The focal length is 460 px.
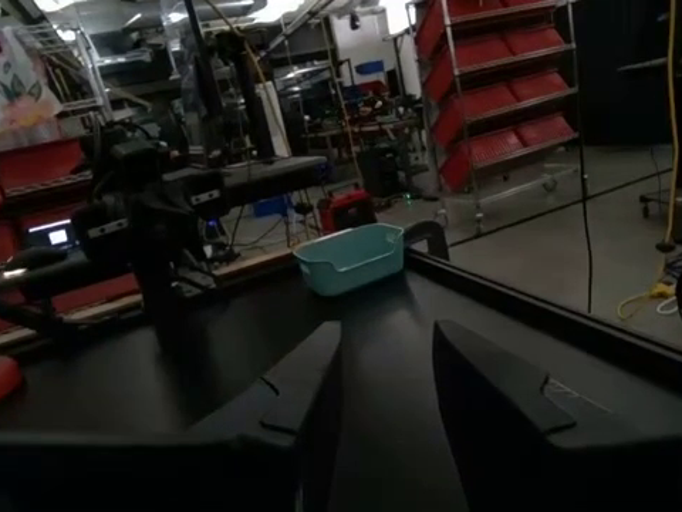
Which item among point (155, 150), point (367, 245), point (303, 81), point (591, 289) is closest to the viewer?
point (155, 150)

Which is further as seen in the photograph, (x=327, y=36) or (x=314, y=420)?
(x=327, y=36)

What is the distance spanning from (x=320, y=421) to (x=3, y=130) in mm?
2621

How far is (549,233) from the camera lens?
3039mm

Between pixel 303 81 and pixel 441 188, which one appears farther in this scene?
pixel 303 81

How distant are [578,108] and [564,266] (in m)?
1.792

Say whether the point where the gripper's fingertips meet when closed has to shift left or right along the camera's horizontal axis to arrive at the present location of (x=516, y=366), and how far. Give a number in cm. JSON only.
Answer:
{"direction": "right", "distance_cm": 1.9}

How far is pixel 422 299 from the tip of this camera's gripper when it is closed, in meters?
0.488

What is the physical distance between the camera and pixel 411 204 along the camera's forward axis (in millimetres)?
4264

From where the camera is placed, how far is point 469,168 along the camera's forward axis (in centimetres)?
339.4

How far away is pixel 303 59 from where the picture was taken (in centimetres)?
506.9

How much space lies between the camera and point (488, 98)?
10.910ft

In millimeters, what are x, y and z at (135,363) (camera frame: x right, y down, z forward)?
(-257, 134, 576)

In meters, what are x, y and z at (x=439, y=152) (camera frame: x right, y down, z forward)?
(0.777, -0.812, 3.653)

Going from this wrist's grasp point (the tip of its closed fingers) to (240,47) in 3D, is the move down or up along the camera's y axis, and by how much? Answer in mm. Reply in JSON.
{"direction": "up", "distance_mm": 601}

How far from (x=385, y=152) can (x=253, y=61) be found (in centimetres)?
337.5

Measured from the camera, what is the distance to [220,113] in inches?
46.50

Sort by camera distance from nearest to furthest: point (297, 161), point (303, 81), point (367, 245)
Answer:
point (367, 245)
point (297, 161)
point (303, 81)

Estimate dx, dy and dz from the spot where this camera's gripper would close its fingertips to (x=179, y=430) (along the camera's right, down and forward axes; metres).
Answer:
(-0.159, 0.141, 0.313)

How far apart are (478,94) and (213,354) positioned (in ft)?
10.601

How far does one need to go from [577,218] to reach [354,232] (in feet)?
9.678

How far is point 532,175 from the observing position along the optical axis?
12.709 ft

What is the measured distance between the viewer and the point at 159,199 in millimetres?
544

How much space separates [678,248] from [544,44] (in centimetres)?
185.7

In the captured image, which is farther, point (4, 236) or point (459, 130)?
point (459, 130)

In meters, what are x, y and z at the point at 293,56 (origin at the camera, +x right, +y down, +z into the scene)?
(-0.519, -2.170, 5.027)

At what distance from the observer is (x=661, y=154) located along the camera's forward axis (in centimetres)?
361.5
